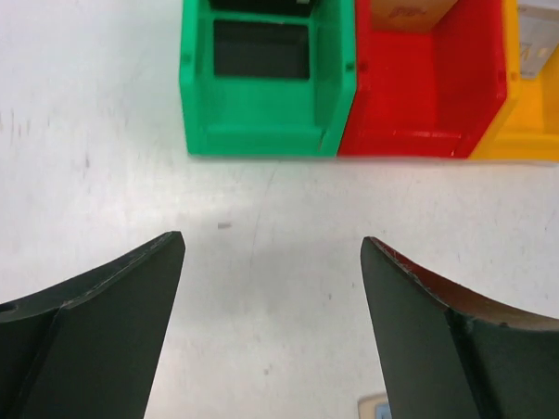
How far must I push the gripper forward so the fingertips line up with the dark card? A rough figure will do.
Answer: 227 mm more.
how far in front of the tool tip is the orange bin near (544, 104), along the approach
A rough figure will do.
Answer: The orange bin near (544, 104): 232 mm.
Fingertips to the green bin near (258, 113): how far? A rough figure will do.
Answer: roughly 198 mm
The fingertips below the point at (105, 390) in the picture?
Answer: No.
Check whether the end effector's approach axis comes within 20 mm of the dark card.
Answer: no
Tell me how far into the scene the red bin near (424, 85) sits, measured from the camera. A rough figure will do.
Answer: Around 348 mm.
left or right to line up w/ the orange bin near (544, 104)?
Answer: Easy: right.
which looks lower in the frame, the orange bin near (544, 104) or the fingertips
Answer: The fingertips are lower in the frame.
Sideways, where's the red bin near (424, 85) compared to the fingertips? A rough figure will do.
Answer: 137 mm right, approximately.
